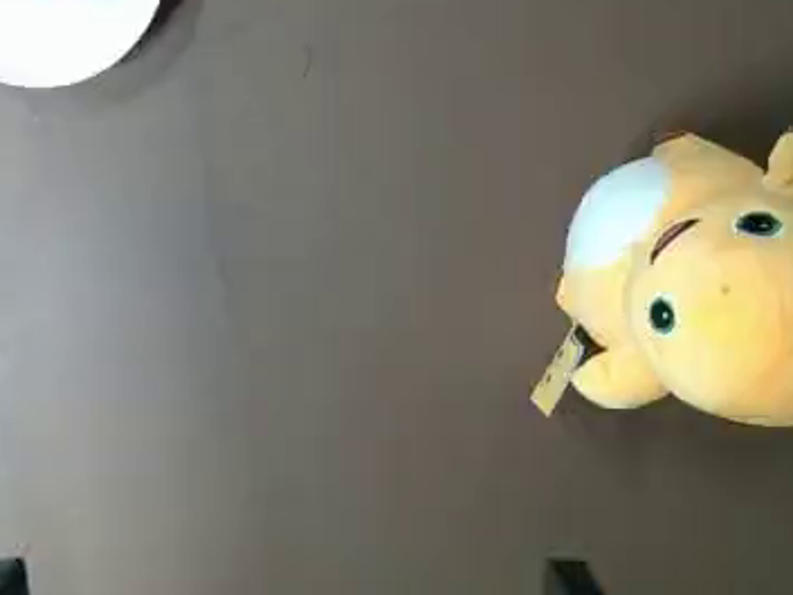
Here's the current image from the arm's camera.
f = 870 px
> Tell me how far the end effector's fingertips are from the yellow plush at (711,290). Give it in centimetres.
30.3
